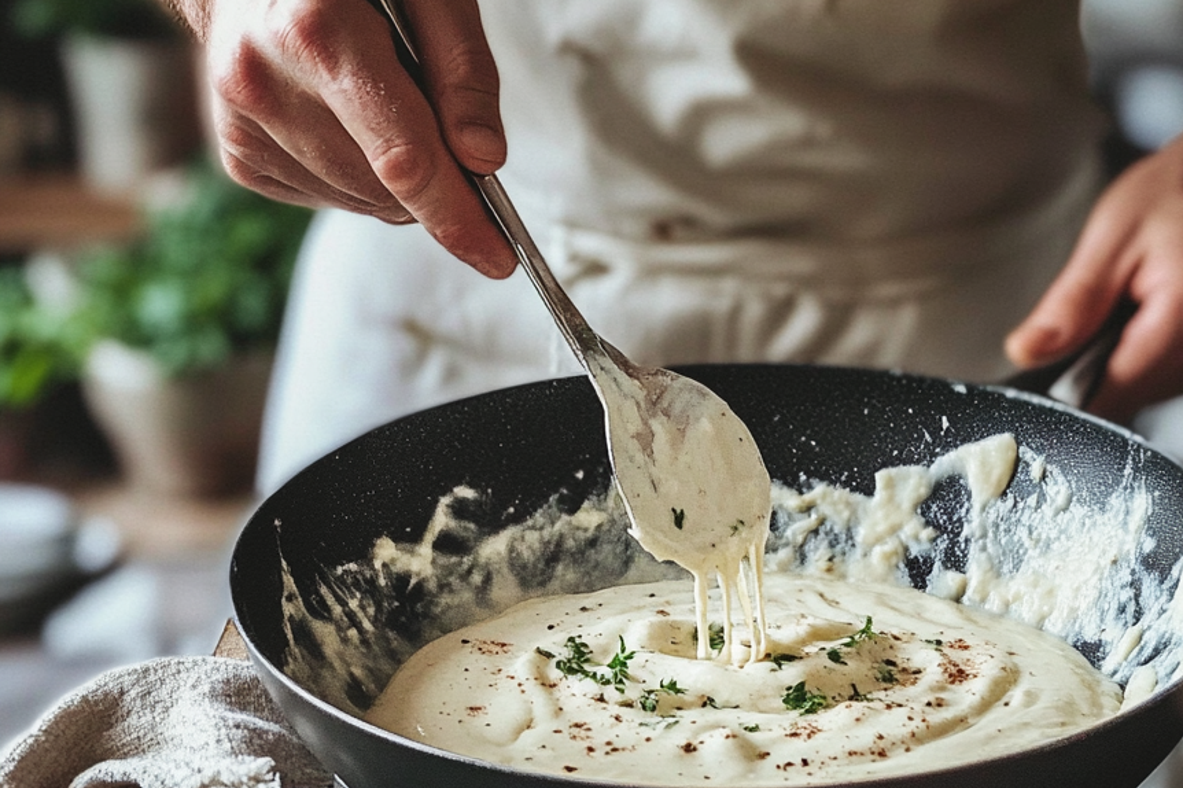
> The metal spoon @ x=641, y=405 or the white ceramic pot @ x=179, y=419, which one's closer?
metal spoon
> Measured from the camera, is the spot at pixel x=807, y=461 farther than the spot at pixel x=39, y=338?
No.
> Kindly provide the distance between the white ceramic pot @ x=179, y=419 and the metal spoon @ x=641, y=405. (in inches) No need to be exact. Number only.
37
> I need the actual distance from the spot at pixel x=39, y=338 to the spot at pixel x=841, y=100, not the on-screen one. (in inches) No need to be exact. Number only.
37
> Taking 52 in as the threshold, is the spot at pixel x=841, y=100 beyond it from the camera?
No.
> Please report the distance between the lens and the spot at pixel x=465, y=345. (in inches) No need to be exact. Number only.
40
